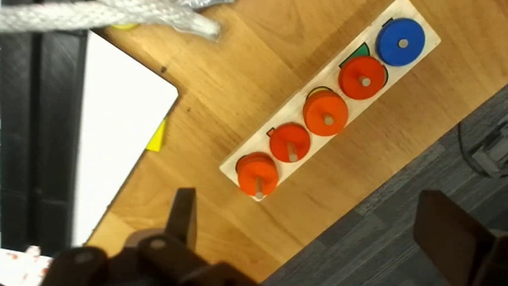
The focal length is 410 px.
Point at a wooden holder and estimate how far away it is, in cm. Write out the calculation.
Pixel: (285, 114)
Endpoints: (239, 188), (423, 17)
Size in the image = sqrt((423 - 239)^2 + (188 - 17)^2) = 251 px
Actual size ≈ 21.5 cm
Distance from the camera = focal length * actual size / size in the image = 410 * 21.5 / 251 = 35.1 cm
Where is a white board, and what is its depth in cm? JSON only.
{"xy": [124, 91], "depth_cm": 35.3}
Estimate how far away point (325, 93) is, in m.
0.353
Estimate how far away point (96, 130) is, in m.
0.369
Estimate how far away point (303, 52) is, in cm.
35.8
